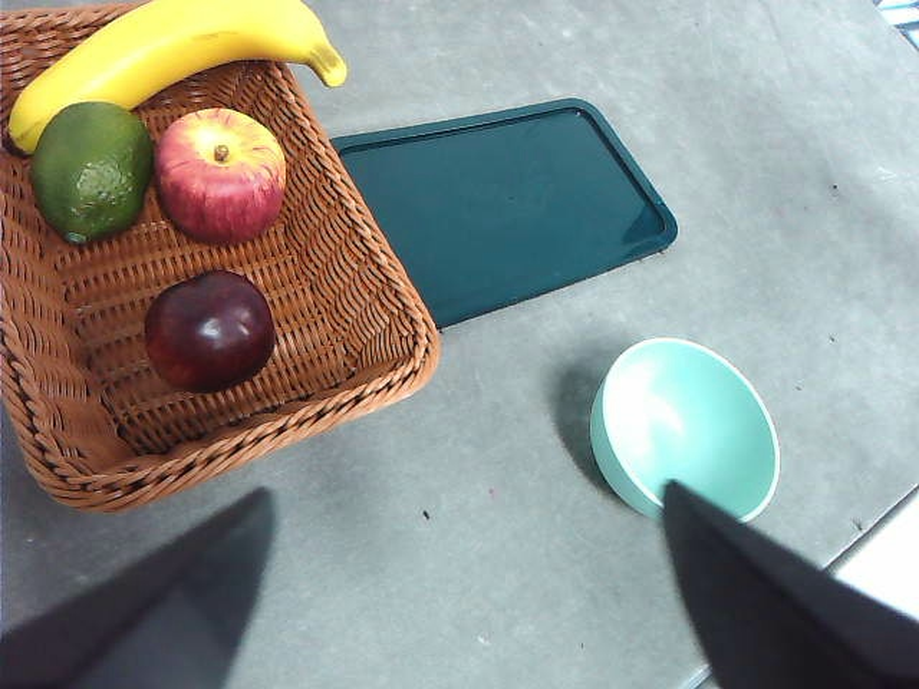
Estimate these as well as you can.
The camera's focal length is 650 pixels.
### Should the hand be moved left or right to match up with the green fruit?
left

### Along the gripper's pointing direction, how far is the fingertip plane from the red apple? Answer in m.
0.250

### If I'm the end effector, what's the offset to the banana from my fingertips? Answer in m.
left by 0.177 / up by 0.099 / forward by 0.303

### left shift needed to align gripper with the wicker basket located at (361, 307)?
Yep.

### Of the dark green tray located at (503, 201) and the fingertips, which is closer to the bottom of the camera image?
The fingertips.

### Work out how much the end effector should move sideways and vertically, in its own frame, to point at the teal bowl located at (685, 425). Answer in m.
right by 0.150 / down by 0.142

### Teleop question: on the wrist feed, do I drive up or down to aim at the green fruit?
up

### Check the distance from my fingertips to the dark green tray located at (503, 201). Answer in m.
0.404

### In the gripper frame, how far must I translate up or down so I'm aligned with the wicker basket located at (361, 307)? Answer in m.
down by 0.042

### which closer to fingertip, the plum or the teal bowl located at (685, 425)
plum

